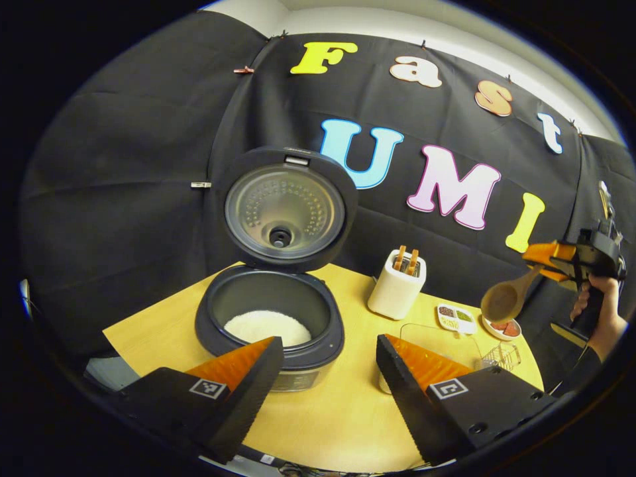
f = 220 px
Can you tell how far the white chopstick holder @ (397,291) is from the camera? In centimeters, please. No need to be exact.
From the lens, the white chopstick holder @ (397,291) is about 54 cm away.
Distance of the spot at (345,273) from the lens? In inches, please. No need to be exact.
Looking through the camera, the spot at (345,273) is about 32 in away.
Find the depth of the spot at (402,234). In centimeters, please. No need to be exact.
The range from the camera to the spot at (402,234) is 79 cm.
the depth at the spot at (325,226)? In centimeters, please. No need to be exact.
Looking through the camera, the spot at (325,226) is about 39 cm away.
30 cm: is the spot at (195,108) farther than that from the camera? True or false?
True.
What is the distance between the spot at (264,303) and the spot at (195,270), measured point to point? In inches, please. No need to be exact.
A string stretched from the spot at (264,303) to the spot at (195,270) would measure 31 in.
